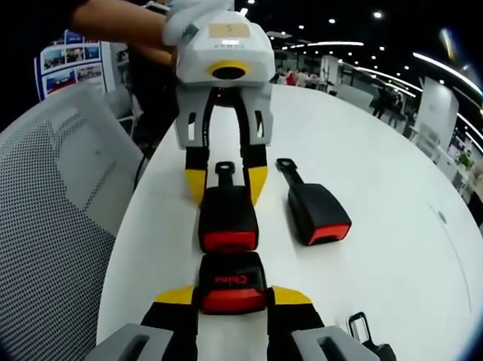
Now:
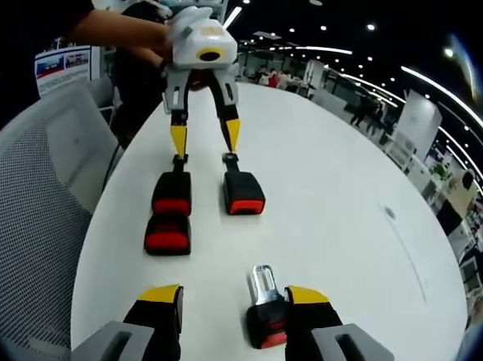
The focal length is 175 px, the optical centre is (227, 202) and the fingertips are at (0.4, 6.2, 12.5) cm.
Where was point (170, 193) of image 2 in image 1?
[223, 221]
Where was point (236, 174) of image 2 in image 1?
[304, 188]
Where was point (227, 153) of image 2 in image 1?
[281, 159]
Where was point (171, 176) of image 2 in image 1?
[218, 193]
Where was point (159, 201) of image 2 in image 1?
[210, 235]
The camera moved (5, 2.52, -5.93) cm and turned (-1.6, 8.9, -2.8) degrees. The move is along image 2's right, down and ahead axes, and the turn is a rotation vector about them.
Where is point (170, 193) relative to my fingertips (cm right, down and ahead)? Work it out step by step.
Match in image 1: (223, 221)
Lens distortion: too large to triangulate
Depth ≈ 21.0 cm
Right of the camera ≈ -7.1 cm
Down from the camera ≈ -1.1 cm
From the fingertips = (right, down, depth) - fingertips = (-7.1, -1.1, 21.0) - (0.4, 6.2, 12.5) = (-7.5, -7.3, 8.5) cm
Would the fingertips close on that exact spot? no
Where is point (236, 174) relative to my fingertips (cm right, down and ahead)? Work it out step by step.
Match in image 1: (304, 188)
Lens distortion: too large to triangulate
Depth ≈ 25.9 cm
Right of the camera = (x - centre x) × depth / focal length = (236 - 227) × 25.9 / 175 = 1.3 cm
Down from the camera = (y - centre y) × depth / focal length = (174 - 202) × 25.9 / 175 = -4.1 cm
From the fingertips = (right, down, depth) - fingertips = (1.3, -4.1, 25.9) - (0.4, 6.2, 12.5) = (0.9, -10.3, 13.4) cm
Would the fingertips close on that exact spot? no
